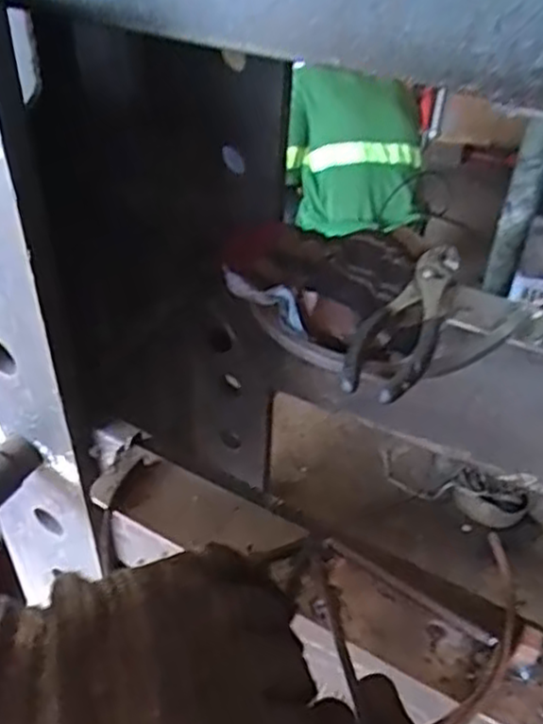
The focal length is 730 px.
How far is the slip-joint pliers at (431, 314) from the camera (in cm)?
55.6
